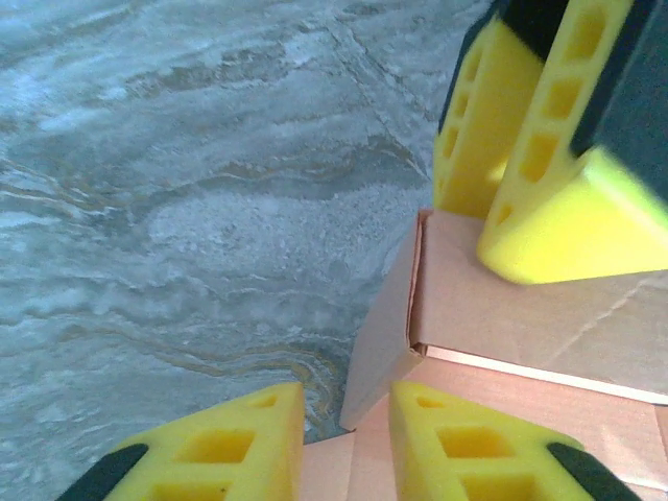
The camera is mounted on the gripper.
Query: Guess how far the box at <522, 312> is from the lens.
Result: Somewhere near 10.0 cm.
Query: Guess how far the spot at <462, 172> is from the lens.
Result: Somewhere near 12.3 cm.
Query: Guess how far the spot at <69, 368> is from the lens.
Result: Somewhere near 17.1 cm.
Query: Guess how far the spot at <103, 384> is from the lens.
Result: Somewhere near 17.0 cm.
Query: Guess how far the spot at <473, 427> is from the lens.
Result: Somewhere near 6.9 cm.
